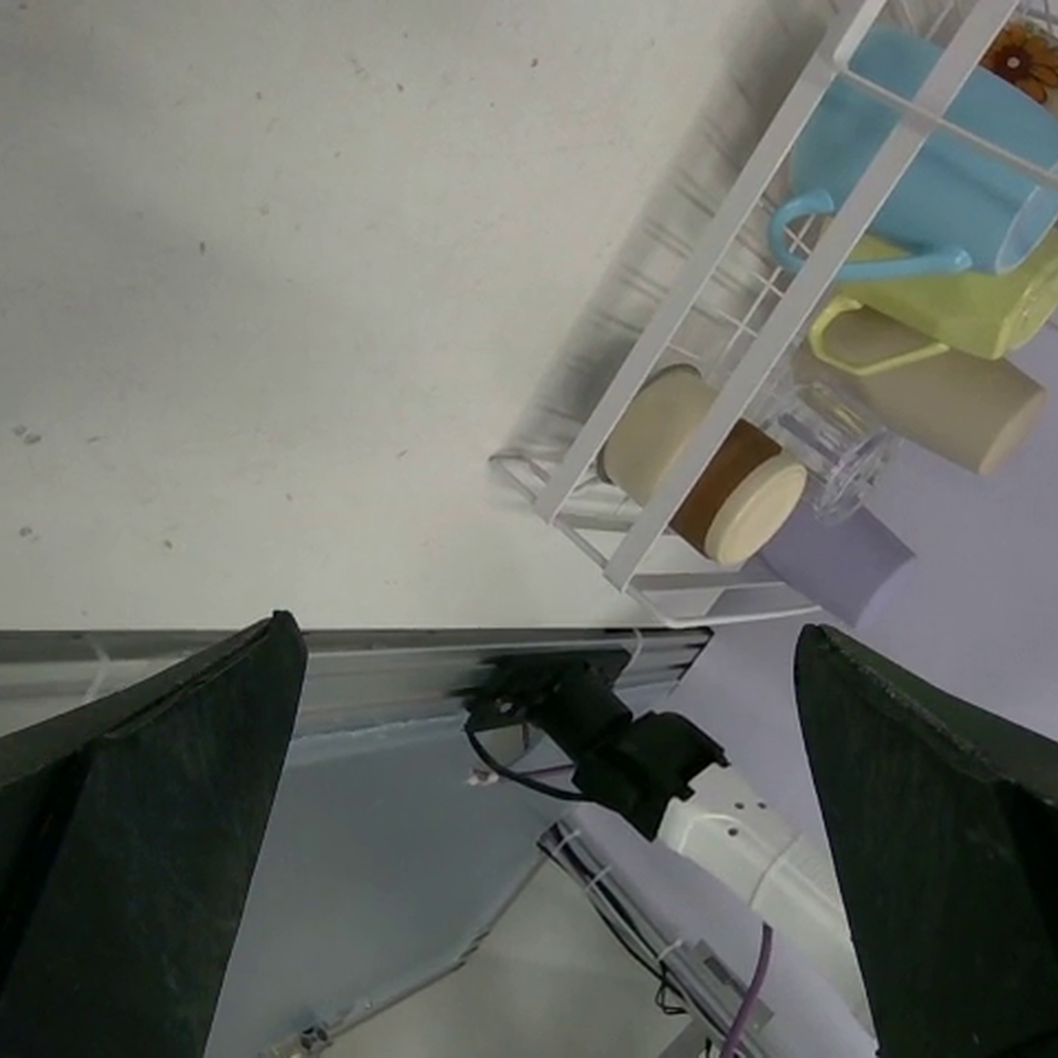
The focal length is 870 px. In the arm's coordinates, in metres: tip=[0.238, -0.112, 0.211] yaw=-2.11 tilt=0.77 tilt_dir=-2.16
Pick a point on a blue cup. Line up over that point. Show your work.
Blue cup: at (959, 210)
Spot straight below the gripper: (65, 180)
Offset right in the picture ≈ 0.292 m
Offset up in the picture ≈ -0.073 m
Picture right, in the arm's axes = (cos(yaw), sin(yaw)) = (cos(-2.11), sin(-2.11)) = (-0.513, -0.858)
Picture up, in the arm's axes = (-sin(yaw), cos(yaw)) = (0.858, -0.513)
Move = offset right · picture right + offset up · picture up = 0.292 · (-0.513, -0.858) + (-0.073) · (0.858, -0.513) = (-0.212, -0.213) m
Goal = tip + move = (0.238, -0.112) + (-0.212, -0.213) = (0.026, -0.325) m
Distance to move = √((-0.212)² + (-0.213)²) = 0.301 m
Lined up before moving (within 0.02 m)? 0.301 ≥ 0.02, so no
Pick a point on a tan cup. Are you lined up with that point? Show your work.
Tan cup: at (743, 497)
Spot straight below the gripper: (65, 180)
Offset right in the picture ≈ 0.186 m
Offset up in the picture ≈ -0.181 m
Picture right, in the arm's axes = (cos(yaw), sin(yaw)) = (cos(-2.11), sin(-2.11)) = (-0.513, -0.858)
Picture up, in the arm's axes = (-sin(yaw), cos(yaw)) = (0.858, -0.513)
Move = offset right · picture right + offset up · picture up = 0.186 · (-0.513, -0.858) + (-0.181) · (0.858, -0.513) = (-0.251, -0.067) m
Goal = tip + move = (0.238, -0.112) + (-0.251, -0.067) = (-0.013, -0.179) m
Distance to move = √((-0.251)² + (-0.067)²) = 0.260 m
Lined up (within 0.02 m)? 0.260 ≥ 0.02, so no
